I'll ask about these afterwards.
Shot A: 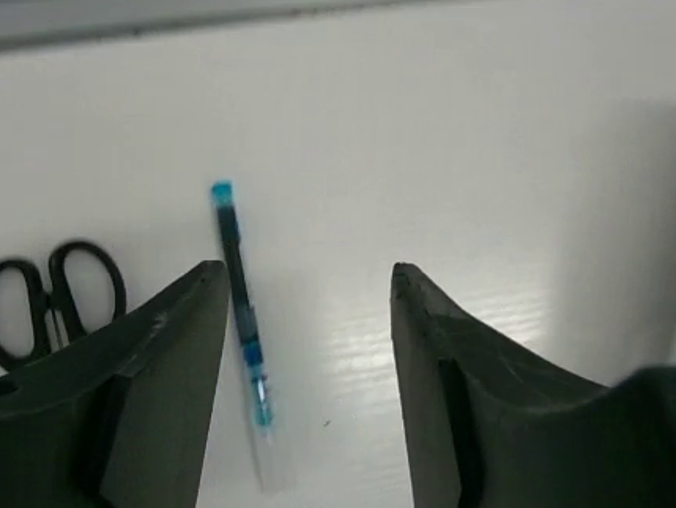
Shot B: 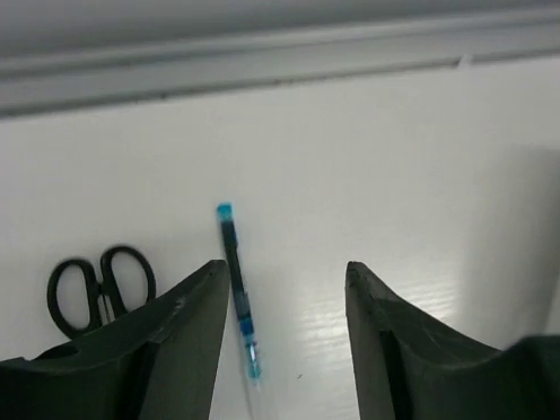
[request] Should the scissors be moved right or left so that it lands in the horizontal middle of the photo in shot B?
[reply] right
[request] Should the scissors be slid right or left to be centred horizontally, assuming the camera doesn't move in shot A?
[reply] right
